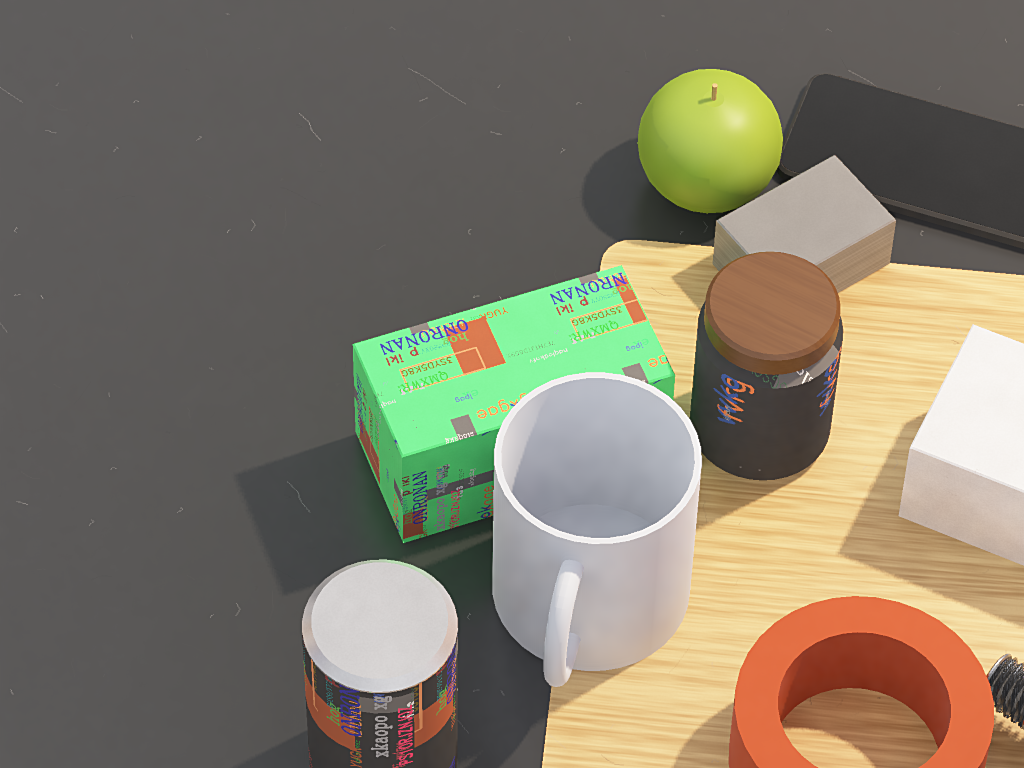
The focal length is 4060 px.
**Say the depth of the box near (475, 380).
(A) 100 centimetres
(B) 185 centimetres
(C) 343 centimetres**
(B) 185 centimetres

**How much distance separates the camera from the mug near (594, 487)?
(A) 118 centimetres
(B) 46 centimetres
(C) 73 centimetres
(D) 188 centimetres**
(D) 188 centimetres

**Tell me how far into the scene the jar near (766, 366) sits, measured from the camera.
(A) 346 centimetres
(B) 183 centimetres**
(B) 183 centimetres

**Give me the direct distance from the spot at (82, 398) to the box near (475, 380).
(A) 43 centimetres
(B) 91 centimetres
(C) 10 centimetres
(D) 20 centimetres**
(D) 20 centimetres

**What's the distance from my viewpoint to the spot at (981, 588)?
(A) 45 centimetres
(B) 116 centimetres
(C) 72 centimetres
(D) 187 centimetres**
(D) 187 centimetres

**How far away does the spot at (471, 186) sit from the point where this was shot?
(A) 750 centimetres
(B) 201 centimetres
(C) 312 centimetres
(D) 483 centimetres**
(B) 201 centimetres

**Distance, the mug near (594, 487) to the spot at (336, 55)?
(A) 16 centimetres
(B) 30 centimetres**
(B) 30 centimetres

